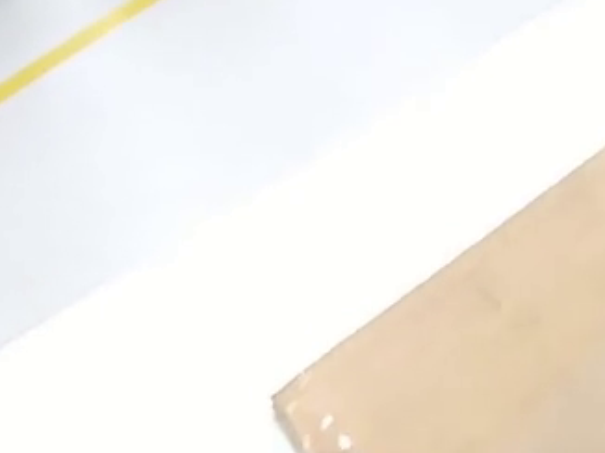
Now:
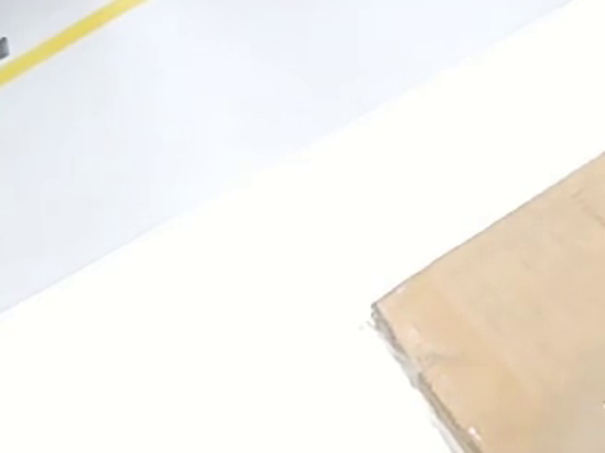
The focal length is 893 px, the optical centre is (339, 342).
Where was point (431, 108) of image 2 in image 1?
[353, 163]
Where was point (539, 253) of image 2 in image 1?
[434, 339]
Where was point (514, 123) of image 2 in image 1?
[434, 175]
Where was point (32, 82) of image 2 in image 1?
out of view
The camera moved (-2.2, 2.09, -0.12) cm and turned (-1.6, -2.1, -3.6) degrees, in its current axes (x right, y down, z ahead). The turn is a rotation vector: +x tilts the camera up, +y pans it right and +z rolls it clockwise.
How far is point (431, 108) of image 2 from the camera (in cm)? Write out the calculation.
In image 1: (353, 163)
Lens distortion: small
Without the rotation = (353, 163) rotated by (1.6, 2.1, 3.6) degrees = (398, 139)
Disparity in x = 398 - 431 = -33 px
Pixels from centre = 398 - 339 = 59 px
Depth = (focal length * move right - pixels from centre * move ahead) / disparity = (893 * (-2.2) - 59 * (-0.12)) / (-33) = (-1964.6 - (-7.08)) / (-33) = -1957.52 / (-33) = 59.3 cm
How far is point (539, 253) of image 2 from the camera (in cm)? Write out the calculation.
In image 1: (434, 339)
Lens distortion: small
Without the rotation = (434, 339) rotated by (1.6, 2.1, 3.6) degrees = (468, 321)
Disparity in x = 468 - 539 = -71 px
Pixels from centre = 468 - 339 = 129 px
Depth = (focal length * move right - pixels from centre * move ahead) / disparity = (893 * (-2.2) - 129 * (-0.12)) / (-71) = (-1964.6 - (-15.48)) / (-71) = -1949.12 / (-71) = 27.5 cm
